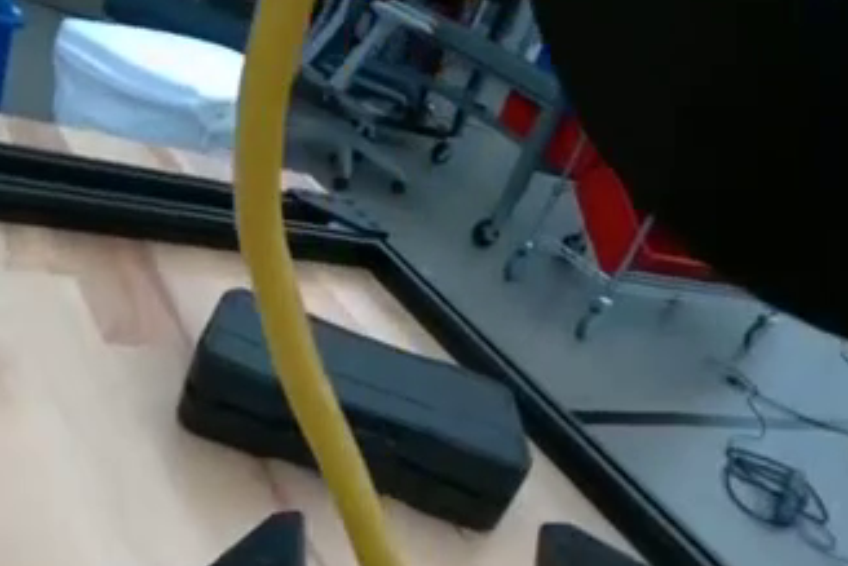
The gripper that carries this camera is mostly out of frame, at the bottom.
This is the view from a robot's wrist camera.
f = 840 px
Checking alignment with the black case at (x=433, y=417): does the arm go left or right? Answer in a sentence.

The side of the gripper that the black case at (x=433, y=417) is on is the right.

Along the line the hand is pointing, how far ahead of the fingertips does the black case at (x=433, y=417) lie in inches? Answer in a sentence.

In the gripper's forward direction, the gap from the tips to the black case at (x=433, y=417) measures 9.9in.

